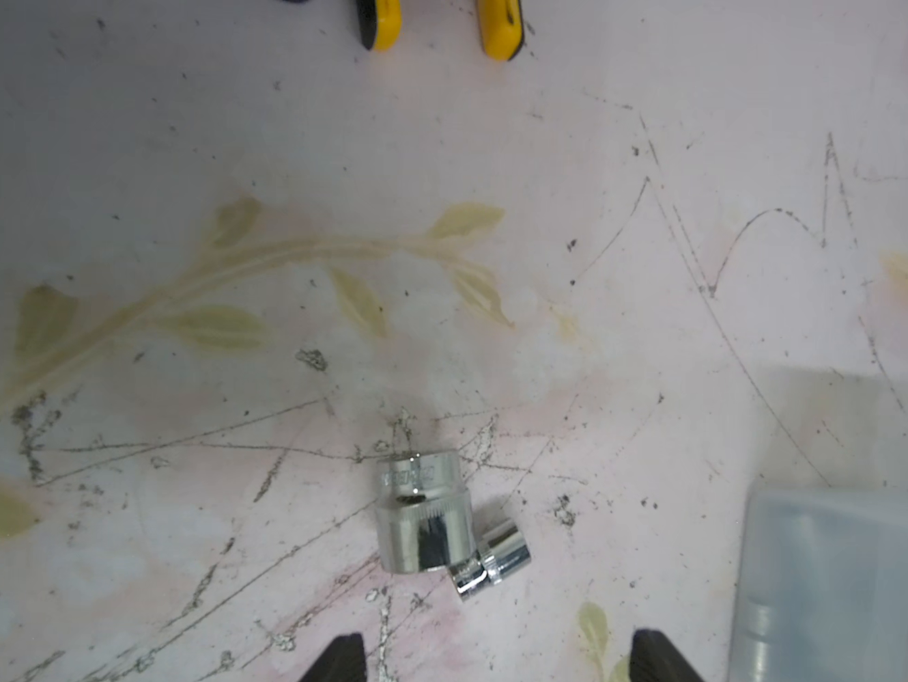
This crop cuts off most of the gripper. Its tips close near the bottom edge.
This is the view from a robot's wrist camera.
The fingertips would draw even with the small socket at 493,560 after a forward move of 5.9cm.
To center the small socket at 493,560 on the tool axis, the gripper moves 0.1cm to the left and 3.3cm down.
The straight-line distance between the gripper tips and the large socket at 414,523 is 5.2cm.
